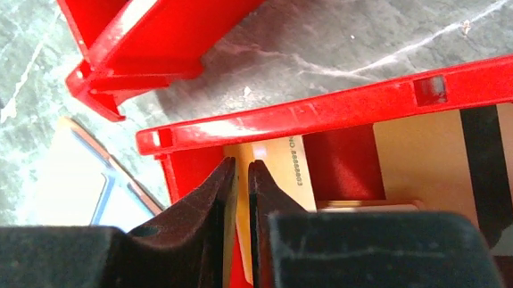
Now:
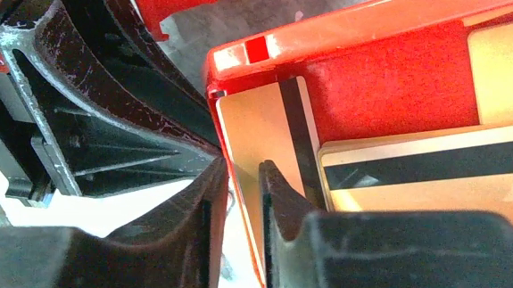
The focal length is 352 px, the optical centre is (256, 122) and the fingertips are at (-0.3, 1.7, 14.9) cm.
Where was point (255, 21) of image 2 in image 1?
[212, 95]
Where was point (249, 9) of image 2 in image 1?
[207, 84]
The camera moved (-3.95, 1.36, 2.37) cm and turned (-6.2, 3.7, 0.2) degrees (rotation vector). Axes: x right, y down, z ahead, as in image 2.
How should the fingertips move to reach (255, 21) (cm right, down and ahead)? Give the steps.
Match in image 1: (212, 95)
Lens distortion: small
With the camera's turn undone = (212, 95) rotated by (6.2, -3.7, -0.2) degrees = (188, 56)
Shift in x = 188 − 255 = -67 px
Pixels from centre = 188 − 256 = -68 px
Depth = (focal length × move right − pixels from centre × move ahead) ÷ shift = (352 × (-3.95) − (-68) × 2.37) ÷ (-67) = (-1390.4 − (-161.16)) ÷ (-67) = -1229.24 ÷ (-67) = 18.3 cm
Right of the camera = (x − centre x) × depth ÷ focal length = (255 − 256) × 18.3 ÷ 352 = -0.1 cm
Down from the camera = (y − centre y) × depth ÷ focal length = (21 − 122) × 18.3 ÷ 352 = -5.3 cm
From the fingertips = (right, down, depth) − fingertips = (-0.1, -5.3, 18.3) − (-0.3, 1.7, 14.9) = (0.2, -7.0, 3.4) cm
If I closed now, would that point be between the fingertips? no
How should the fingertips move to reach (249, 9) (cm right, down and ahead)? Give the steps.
Match in image 1: (207, 84)
Lens distortion: small
With the camera's turn undone = (207, 84) rotated by (6.2, -3.7, -0.2) degrees = (182, 44)
Shift in x = 182 − 249 = -67 px
Pixels from centre = 182 − 256 = -74 px
Depth = (focal length × move right − pixels from centre × move ahead) ÷ shift = (352 × (-3.95) − (-74) × 2.37) ÷ (-67) = (-1390.4 − (-175.38)) ÷ (-67) = -1215.02 ÷ (-67) = 18.1 cm
Right of the camera = (x − centre x) × depth ÷ focal length = (249 − 256) × 18.1 ÷ 352 = -0.4 cm
Down from the camera = (y − centre y) × depth ÷ focal length = (9 − 122) × 18.1 ÷ 352 = -5.8 cm
From the fingertips = (right, down, depth) − fingertips = (-0.4, -5.8, 18.1) − (-0.3, 1.7, 14.9) = (-0.1, -7.5, 3.2) cm
If I closed now, would that point be between the fingertips? no
